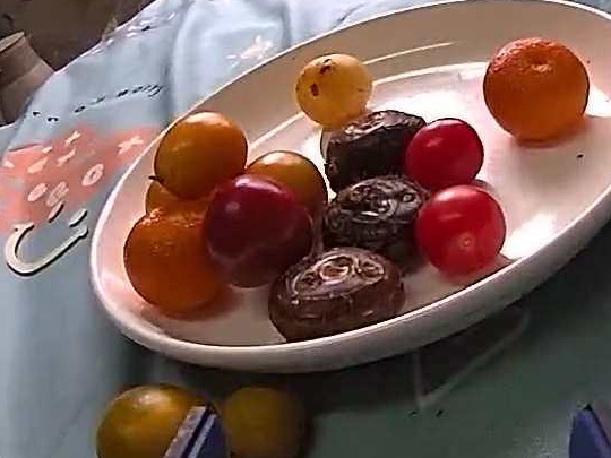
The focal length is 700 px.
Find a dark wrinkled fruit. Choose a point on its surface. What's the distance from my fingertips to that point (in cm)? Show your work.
Where the fingertips would meet: at (410, 433), depth ≈ 12.9 cm
Dark wrinkled fruit: at (346, 287), depth ≈ 21.5 cm
Ahead = object depth − fingertip depth = 21.5 − 12.9 = 8.6 cm
Right of the fingertips ≈ -1.9 cm
Down from the fingertips ≈ -2.2 cm
Total distance = √(ahead² + right² + down²) = √(8.6² + (-1.9)² + (-2.2)²) = 9.1 cm
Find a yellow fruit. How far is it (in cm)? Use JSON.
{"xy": [265, 421], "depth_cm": 20.2}
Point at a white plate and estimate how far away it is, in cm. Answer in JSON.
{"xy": [560, 191], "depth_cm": 25.9}
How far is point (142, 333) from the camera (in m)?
0.22
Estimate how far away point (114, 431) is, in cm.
19.9
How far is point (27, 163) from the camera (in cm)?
46.7
